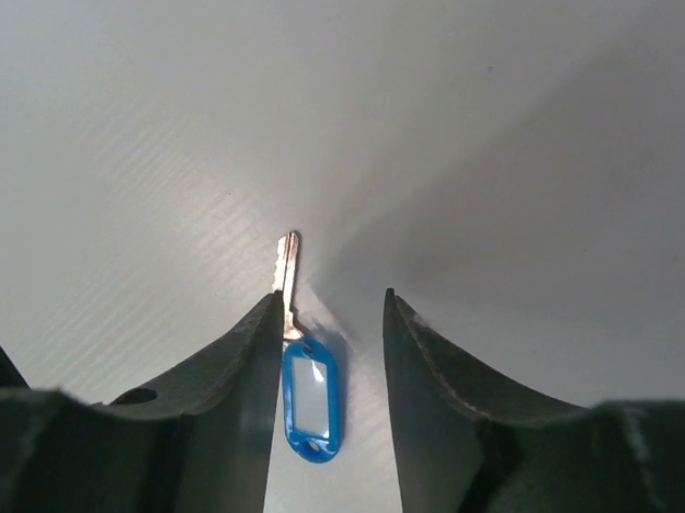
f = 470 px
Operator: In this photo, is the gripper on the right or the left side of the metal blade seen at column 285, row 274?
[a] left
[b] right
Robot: b
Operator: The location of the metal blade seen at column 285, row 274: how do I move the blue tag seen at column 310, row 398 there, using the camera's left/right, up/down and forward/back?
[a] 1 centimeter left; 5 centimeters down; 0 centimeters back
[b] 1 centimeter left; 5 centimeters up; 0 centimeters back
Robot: b
